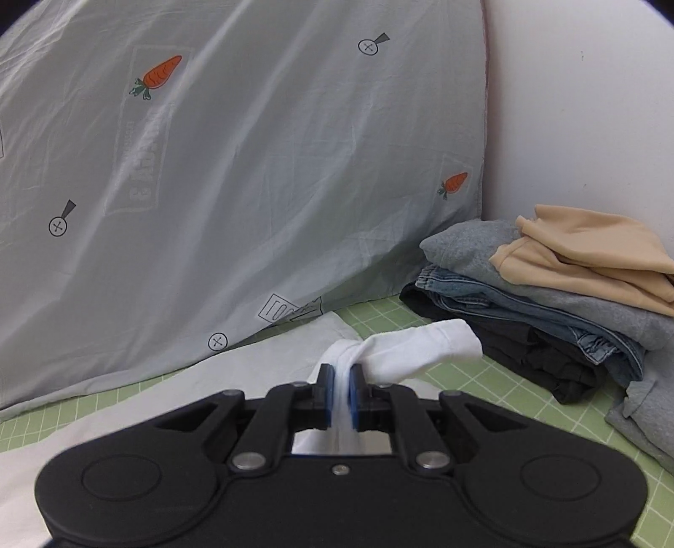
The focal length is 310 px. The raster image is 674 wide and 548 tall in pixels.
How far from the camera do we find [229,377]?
37.2 cm

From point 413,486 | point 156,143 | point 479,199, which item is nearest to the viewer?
point 413,486

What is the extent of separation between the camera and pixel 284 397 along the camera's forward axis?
3.43 inches

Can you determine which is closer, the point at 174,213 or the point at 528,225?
the point at 528,225

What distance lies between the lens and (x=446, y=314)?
1.446 ft

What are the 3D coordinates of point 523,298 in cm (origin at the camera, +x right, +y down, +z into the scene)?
(20.4, 1.0, 32.3)

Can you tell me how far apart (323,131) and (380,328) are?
0.286 meters

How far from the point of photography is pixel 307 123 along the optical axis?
1.202ft

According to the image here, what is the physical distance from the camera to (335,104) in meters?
0.367

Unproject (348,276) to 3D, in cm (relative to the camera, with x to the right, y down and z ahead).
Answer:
(0.5, -1.9, 46.5)

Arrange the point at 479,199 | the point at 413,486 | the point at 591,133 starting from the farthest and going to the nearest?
the point at 479,199 > the point at 591,133 > the point at 413,486

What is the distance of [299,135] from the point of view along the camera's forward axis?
1.211 ft

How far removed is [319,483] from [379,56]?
47.4 centimetres

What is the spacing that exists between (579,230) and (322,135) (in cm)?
37.2

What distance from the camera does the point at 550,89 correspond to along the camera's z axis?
376 millimetres

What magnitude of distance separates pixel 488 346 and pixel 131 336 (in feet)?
1.598

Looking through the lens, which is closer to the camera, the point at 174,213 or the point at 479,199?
the point at 174,213

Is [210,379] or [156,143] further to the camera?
[210,379]

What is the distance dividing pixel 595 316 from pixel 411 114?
0.360 metres

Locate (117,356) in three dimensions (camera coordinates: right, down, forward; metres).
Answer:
(-0.327, 0.096, 0.363)

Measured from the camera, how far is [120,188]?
0.299 metres

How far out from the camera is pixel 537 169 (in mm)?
466

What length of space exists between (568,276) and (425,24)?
16.51 inches
